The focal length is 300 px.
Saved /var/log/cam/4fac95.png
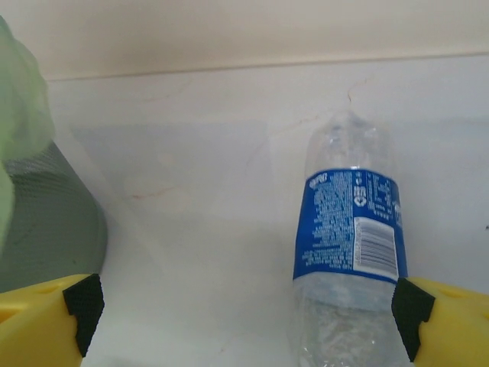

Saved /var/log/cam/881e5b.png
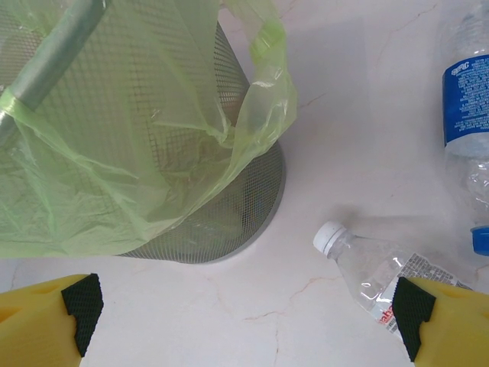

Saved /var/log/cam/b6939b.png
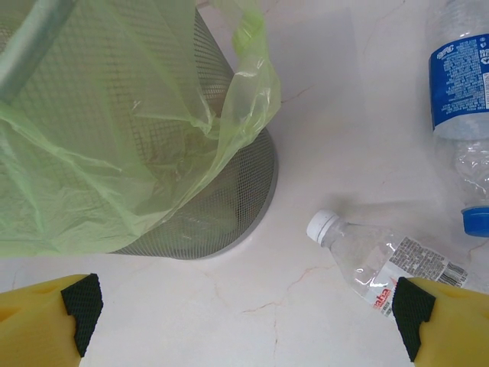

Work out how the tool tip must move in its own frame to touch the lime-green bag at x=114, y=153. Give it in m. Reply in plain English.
0.06m left, 0.02m up and 0.06m forward, relative to the hand.
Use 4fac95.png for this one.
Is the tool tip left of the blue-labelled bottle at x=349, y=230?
Yes.
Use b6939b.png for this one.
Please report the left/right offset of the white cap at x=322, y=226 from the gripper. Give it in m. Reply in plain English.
Should be 0.07m right.
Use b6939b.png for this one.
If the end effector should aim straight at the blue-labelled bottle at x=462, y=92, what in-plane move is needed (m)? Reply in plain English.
Go 0.18m right and 0.03m up.
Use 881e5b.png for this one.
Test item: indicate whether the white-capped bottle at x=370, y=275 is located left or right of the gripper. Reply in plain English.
Right.
